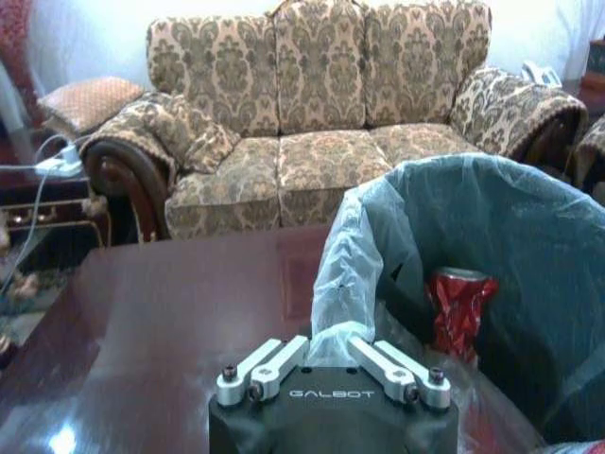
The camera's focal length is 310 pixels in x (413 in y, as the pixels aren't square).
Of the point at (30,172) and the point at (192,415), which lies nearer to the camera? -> the point at (192,415)
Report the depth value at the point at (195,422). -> 0.59 m
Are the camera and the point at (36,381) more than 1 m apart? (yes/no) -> no
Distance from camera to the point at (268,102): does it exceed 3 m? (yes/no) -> no
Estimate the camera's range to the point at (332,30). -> 1.80 m
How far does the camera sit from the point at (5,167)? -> 1.56 m
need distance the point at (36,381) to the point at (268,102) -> 1.49 m
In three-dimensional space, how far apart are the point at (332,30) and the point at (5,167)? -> 1.83 m
